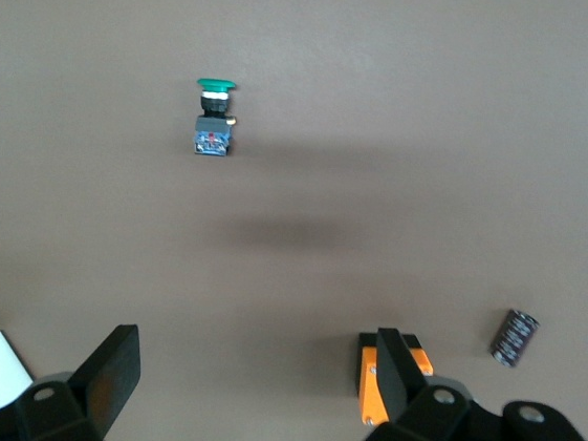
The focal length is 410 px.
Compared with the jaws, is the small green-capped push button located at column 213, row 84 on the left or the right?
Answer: Left
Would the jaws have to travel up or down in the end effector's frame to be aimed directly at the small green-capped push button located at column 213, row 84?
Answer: Up
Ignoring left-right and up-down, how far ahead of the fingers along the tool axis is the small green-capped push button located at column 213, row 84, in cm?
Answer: 26.3 centimetres
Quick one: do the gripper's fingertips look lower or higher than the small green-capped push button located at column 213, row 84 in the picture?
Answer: Lower
